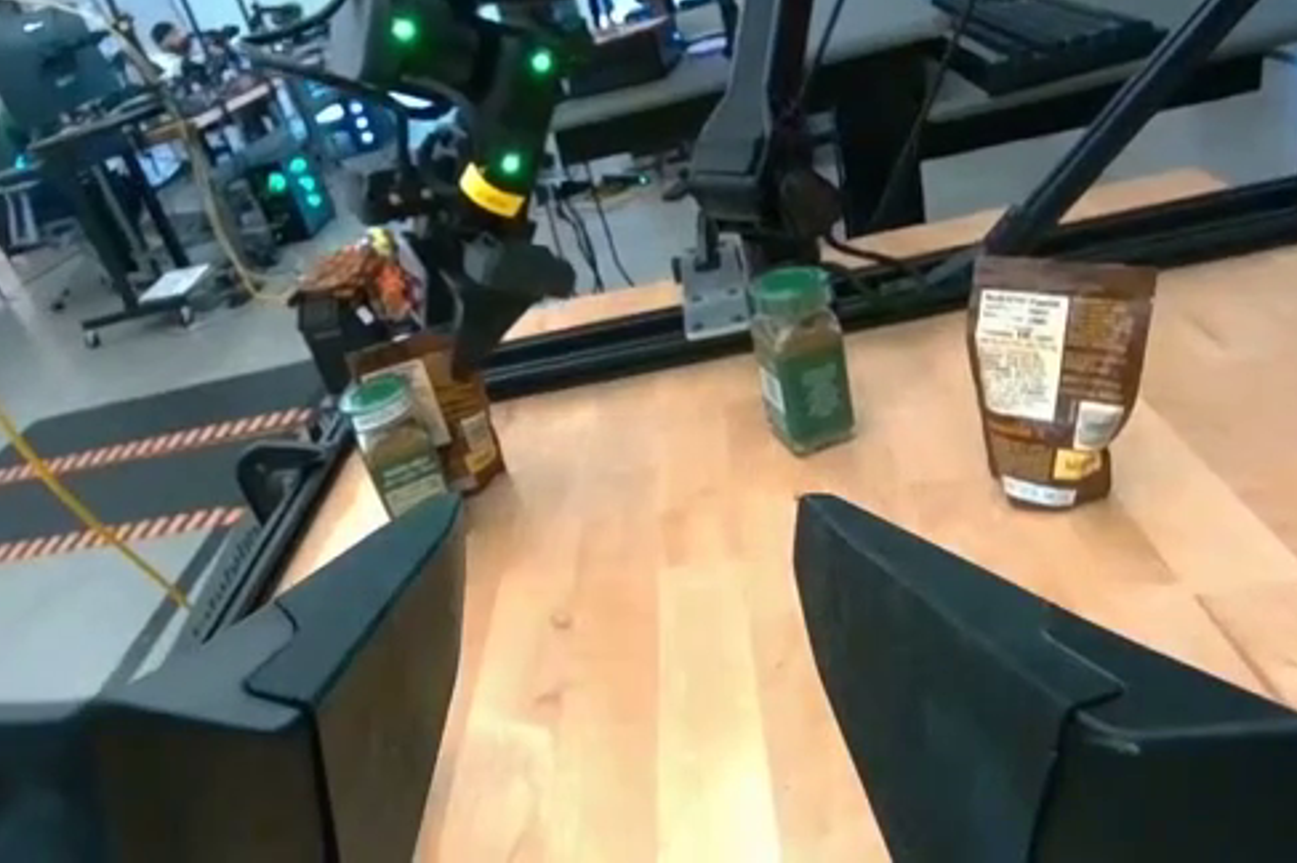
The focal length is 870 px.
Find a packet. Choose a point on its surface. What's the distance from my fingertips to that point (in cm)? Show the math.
Where the fingertips would meet: pixel (635, 543), depth ≈ 11.0 cm
Packet: pixel (1061, 315), depth ≈ 40.5 cm
Ahead = object depth - fingertip depth = 40.5 - 11.0 = 29.5 cm
Right of the fingertips ≈ 22.9 cm
Down from the fingertips ≈ -5.6 cm
Total distance = √(ahead² + right² + down²) = √(29.5² + 22.9² + (-5.6)²) = 37.8 cm
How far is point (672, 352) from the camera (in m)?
0.672
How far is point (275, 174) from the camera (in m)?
4.601
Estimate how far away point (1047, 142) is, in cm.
84.1
